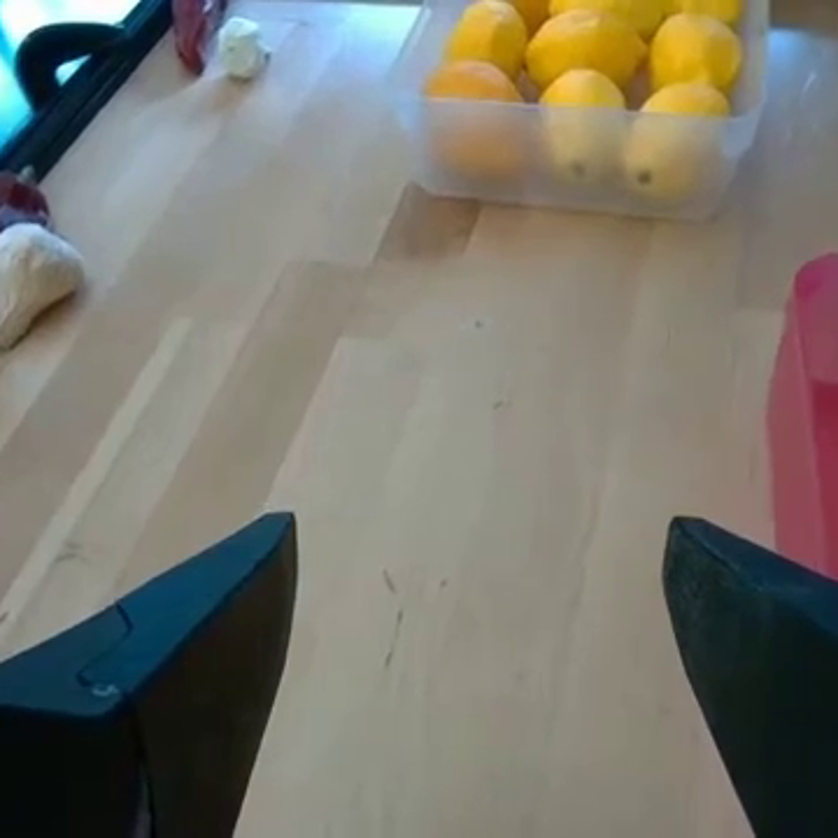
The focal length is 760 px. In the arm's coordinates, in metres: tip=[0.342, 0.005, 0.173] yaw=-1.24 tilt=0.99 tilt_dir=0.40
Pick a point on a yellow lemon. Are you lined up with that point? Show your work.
Yellow lemon: pixel (580, 129)
Going straight down, the gripper lands at: (495, 802)
Error right in the image ≈ 0.061 m
Error up in the image ≈ 0.289 m
Image right, in the arm's axes = (cos(yaw), sin(yaw)) = (cos(-1.24), sin(-1.24)) = (0.325, -0.946)
Image up, in the arm's axes = (-sin(yaw), cos(yaw)) = (0.946, 0.325)
Move = error right * image right + error up * image up = 0.061 * (0.325, -0.946) + 0.289 * (0.946, 0.325) = (0.293, 0.036) m
New position = tip + move = (0.342, 0.005) + (0.293, 0.036) = (0.635, 0.041) m
Length of the move = sqrt(0.293^2 + 0.036^2) = 0.295 m
Lined up (within 0.02 m)? 0.295 >= 0.02, so no
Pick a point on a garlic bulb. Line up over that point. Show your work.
Garlic bulb: pixel (33, 264)
Going straight down, the gripper lands at: (495, 802)
Error right in the image ≈ -0.221 m
Error up in the image ≈ 0.249 m
Image right, in the arm's axes = (cos(yaw), sin(yaw)) = (cos(-1.24), sin(-1.24)) = (0.325, -0.946)
Image up, in the arm's axes = (-sin(yaw), cos(yaw)) = (0.946, 0.325)
Move = error right * image right + error up * image up = -0.221 * (0.325, -0.946) + 0.249 * (0.946, 0.325) = (0.164, 0.290) m
New position = tip + move = (0.342, 0.005) + (0.164, 0.290) = (0.506, 0.295) m
Length of the move = sqrt(0.164^2 + 0.290^2) = 0.333 m
Lined up before moving (within 0.02 m)? 0.333 >= 0.02, so no
